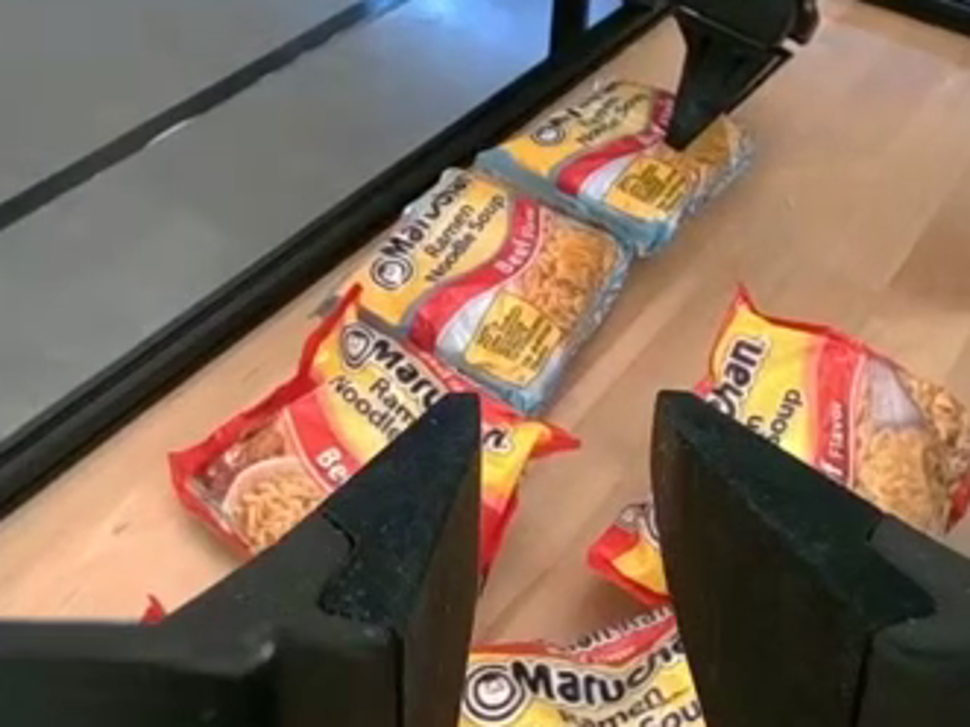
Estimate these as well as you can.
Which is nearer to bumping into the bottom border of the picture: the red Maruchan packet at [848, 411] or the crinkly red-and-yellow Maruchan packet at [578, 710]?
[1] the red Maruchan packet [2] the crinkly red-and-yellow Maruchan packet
[2] the crinkly red-and-yellow Maruchan packet

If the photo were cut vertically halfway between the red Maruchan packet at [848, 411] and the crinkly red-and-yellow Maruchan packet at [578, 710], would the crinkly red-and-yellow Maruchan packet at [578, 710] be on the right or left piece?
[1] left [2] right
[1] left

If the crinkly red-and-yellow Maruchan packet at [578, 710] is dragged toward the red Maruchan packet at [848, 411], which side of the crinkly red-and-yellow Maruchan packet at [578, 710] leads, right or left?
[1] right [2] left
[1] right

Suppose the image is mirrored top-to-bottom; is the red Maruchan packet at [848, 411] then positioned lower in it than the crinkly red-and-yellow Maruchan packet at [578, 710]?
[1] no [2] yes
[2] yes

